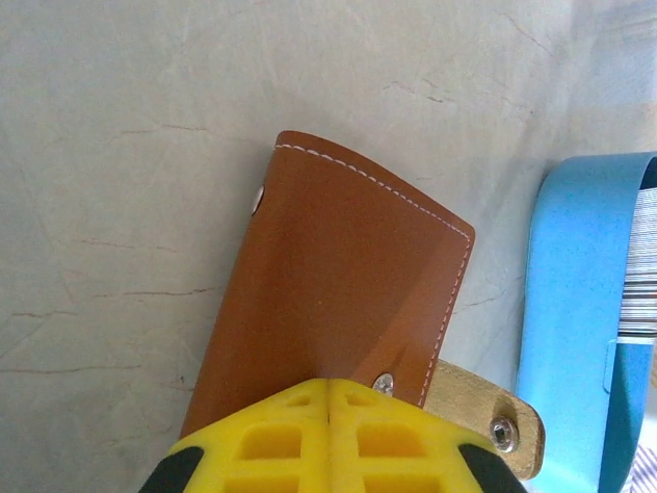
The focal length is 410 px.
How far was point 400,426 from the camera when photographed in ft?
0.230

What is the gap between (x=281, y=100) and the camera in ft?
0.322

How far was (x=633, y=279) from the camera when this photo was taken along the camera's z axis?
0.571 ft

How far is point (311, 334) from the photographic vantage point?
9.0cm

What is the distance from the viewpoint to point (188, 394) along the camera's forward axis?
0.091 m

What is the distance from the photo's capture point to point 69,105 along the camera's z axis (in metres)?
0.069

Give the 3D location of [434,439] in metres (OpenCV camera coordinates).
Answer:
(0.017, 0.031, 0.065)

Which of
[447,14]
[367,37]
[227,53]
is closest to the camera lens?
[227,53]

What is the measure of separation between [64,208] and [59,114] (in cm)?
1.6

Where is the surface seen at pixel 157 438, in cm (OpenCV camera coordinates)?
(-3.7, 4.1, 8.7)

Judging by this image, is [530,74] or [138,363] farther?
[530,74]

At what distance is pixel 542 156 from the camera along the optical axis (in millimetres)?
210

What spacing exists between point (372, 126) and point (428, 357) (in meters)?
0.071

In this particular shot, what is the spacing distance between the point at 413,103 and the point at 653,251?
0.123 m

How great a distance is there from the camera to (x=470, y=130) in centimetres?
15.8

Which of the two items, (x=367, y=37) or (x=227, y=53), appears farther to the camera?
(x=367, y=37)

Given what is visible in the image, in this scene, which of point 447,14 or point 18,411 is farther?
point 447,14

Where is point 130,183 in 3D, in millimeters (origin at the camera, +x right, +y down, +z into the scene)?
(-38, -12, 77)

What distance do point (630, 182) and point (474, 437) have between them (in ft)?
0.532

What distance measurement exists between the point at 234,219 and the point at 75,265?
33 mm

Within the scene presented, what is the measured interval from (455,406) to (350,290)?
0.062m

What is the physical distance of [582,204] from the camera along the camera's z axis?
0.184 meters

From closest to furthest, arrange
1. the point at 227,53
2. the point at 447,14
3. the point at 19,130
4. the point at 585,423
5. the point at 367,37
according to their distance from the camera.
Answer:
the point at 19,130 → the point at 227,53 → the point at 367,37 → the point at 447,14 → the point at 585,423
